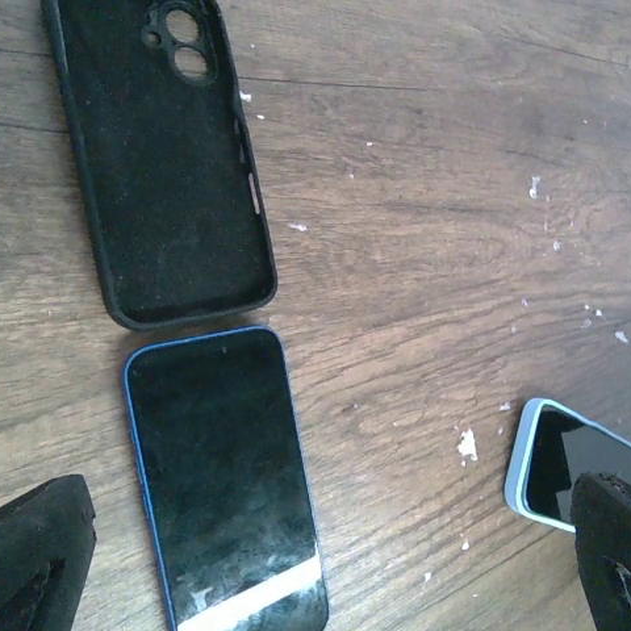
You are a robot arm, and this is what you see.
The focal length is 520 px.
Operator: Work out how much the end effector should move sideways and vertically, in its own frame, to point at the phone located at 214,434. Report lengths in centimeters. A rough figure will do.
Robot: The alignment correction needed for the phone located at 214,434 in the gripper's own frame is 5 cm left and 6 cm down.
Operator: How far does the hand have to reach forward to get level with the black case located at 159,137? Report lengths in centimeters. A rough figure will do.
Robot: 16 cm or so.
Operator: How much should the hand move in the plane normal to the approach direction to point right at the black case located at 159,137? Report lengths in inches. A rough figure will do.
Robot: The gripper should go 3 in left and 2 in up.
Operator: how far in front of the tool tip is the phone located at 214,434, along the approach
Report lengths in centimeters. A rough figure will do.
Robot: Around 11 cm forward.
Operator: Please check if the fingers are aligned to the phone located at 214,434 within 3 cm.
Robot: Nope.
